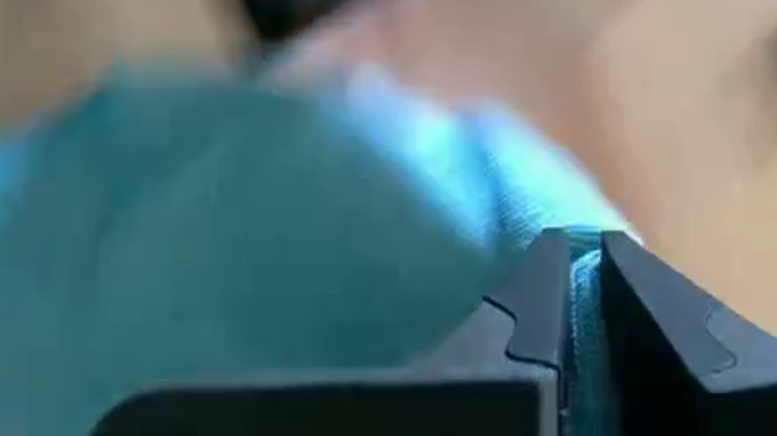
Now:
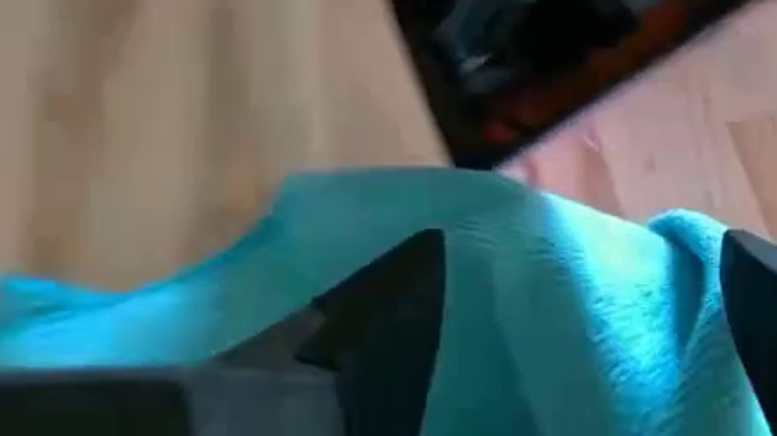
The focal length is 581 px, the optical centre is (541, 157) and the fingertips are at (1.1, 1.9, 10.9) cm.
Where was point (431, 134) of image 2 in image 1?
[236, 22]
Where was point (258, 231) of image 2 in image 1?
[77, 114]
